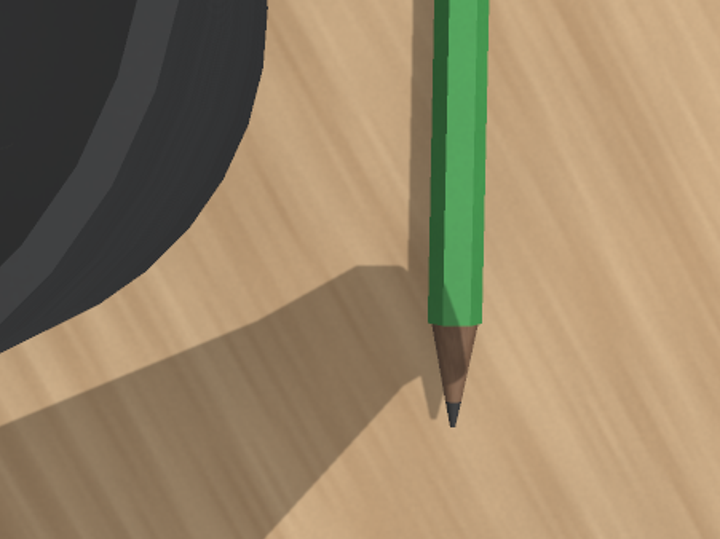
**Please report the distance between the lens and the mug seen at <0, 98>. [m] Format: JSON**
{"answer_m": 0.171}

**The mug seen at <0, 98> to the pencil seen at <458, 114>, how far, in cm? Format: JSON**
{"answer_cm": 5.9}

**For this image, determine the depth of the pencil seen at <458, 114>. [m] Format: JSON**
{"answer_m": 0.168}

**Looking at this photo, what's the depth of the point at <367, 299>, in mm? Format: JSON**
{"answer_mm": 176}

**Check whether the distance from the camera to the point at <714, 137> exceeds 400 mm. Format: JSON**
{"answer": false}

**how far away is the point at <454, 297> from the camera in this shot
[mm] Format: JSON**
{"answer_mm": 170}

